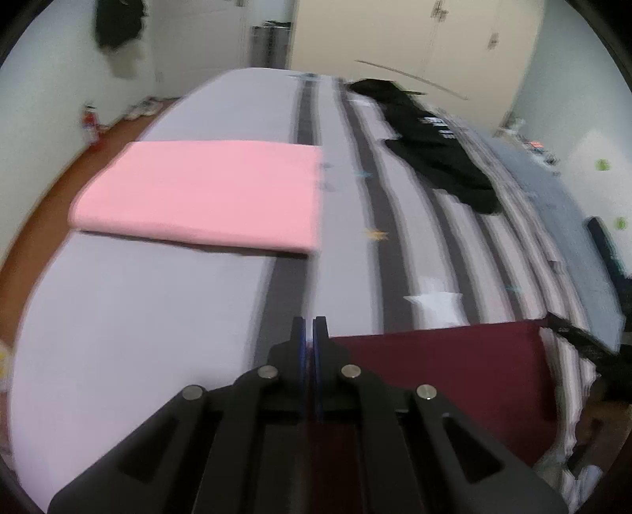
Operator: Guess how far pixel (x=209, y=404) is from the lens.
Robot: 6.1 centimeters
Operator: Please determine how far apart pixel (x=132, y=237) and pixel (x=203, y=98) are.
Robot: 41.6 centimeters
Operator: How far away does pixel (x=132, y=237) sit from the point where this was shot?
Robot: 21.0 centimeters
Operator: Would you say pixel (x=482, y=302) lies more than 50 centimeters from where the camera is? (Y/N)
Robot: N
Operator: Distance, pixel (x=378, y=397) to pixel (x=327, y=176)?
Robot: 28.3 centimeters
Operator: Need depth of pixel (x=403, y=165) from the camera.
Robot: 36.0 centimeters
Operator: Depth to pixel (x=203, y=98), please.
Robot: 43.4 centimeters
